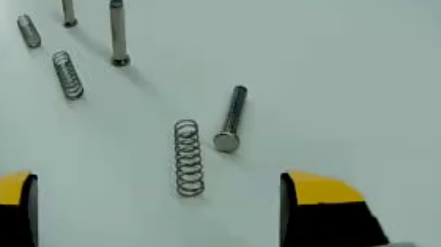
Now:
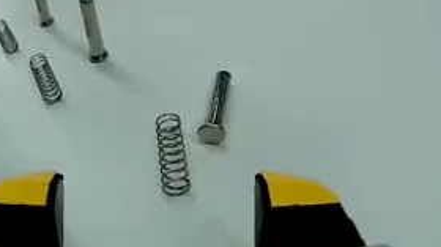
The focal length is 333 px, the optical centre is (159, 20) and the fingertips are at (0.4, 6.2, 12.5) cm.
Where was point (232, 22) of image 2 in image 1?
[250, 41]
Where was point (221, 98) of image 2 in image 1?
[237, 110]
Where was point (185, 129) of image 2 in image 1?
[201, 136]
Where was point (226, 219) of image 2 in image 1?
[235, 223]
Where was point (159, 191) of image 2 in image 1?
[174, 192]
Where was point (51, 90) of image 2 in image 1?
[72, 87]
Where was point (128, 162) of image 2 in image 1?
[143, 164]
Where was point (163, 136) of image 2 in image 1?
[180, 140]
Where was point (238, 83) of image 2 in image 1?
[254, 98]
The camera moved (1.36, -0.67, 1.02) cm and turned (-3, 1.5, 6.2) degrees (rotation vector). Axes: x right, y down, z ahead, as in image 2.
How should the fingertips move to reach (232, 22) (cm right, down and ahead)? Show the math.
Match in image 1: (250, 41)
Lens distortion: too large to triangulate
Depth by eye: about 30.8 cm
Right of the camera = (x - centre x) * depth / focal length = (232 - 159) * 30.8 / 333 = 6.8 cm
Down from the camera = (y - centre y) * depth / focal length = (22 - 20) * 30.8 / 333 = 0.2 cm
From the fingertips = (right, down, depth) - fingertips = (6.8, 0.2, 30.8) - (0.4, 6.2, 12.5) = (6.4, -6.0, 18.3) cm
Between the fingers? no
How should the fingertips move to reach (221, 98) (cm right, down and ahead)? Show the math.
Match in image 1: (237, 110)
Lens distortion: too large to triangulate
Depth by eye: about 21.3 cm
Right of the camera: about 4.1 cm
Down from the camera: about 5.1 cm
From the fingertips = (right, down, depth) - fingertips = (4.1, 5.1, 21.3) - (0.4, 6.2, 12.5) = (3.7, -1.1, 8.8) cm
Between the fingers? no
